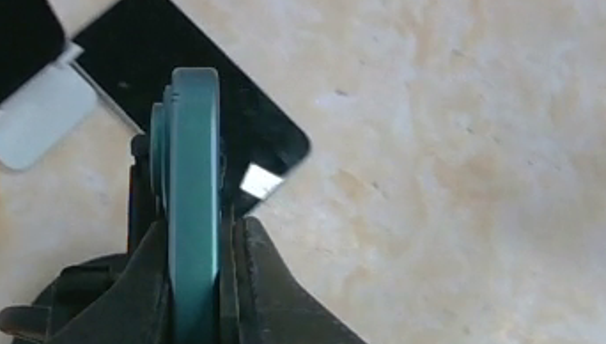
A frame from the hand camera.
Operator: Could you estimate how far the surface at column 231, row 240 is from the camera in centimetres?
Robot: about 13 cm
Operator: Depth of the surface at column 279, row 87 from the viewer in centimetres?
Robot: about 47 cm
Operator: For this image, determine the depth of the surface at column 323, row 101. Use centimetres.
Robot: about 47 cm
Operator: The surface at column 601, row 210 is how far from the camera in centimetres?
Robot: about 49 cm
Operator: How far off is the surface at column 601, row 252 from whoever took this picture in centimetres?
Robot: about 48 cm
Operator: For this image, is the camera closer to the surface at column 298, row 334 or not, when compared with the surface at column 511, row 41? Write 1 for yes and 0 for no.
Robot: 1
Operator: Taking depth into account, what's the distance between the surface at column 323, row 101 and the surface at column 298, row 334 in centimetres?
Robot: about 38 cm
